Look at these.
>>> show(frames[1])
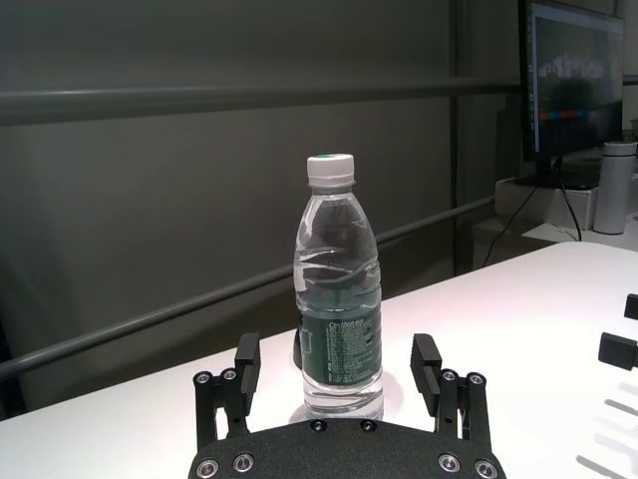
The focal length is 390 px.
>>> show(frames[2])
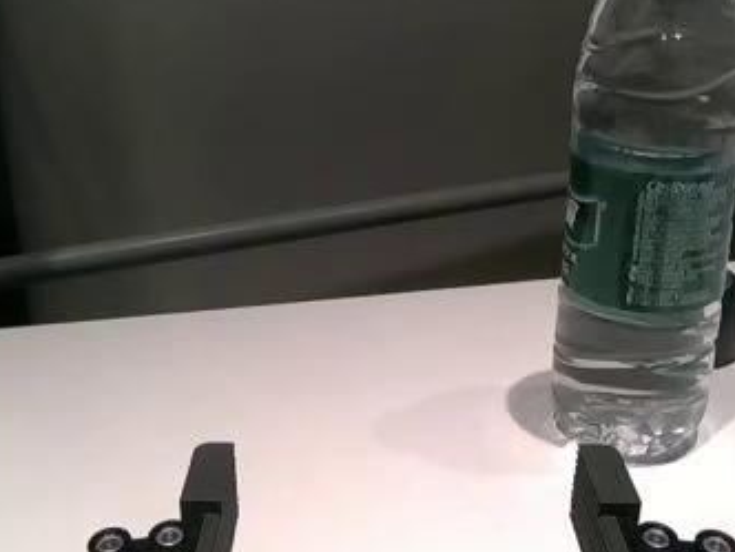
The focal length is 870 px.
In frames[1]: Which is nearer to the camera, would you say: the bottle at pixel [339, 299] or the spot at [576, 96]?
the bottle at pixel [339, 299]
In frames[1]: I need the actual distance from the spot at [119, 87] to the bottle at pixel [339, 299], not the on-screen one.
about 0.472 metres
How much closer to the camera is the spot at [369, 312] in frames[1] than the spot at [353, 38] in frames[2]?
0.584 metres
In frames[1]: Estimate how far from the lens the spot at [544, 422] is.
about 0.309 metres
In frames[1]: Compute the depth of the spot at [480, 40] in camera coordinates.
about 1.255 metres
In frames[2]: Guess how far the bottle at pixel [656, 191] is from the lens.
about 0.289 metres
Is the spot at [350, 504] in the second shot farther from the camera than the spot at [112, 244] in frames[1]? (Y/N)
N
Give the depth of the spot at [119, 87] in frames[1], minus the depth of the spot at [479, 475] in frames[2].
0.206 metres
